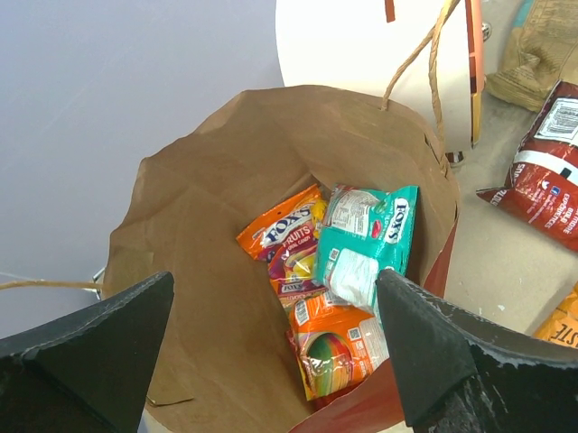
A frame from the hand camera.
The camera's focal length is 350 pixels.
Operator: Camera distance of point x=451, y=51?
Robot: 28.4 centimetres
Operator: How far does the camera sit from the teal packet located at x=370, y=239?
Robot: 34.2 centimetres
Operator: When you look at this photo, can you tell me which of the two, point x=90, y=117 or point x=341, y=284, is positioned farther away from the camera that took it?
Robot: point x=90, y=117
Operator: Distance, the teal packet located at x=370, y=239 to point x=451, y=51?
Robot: 17.5 centimetres
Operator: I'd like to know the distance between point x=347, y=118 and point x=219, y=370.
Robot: 25.5 centimetres
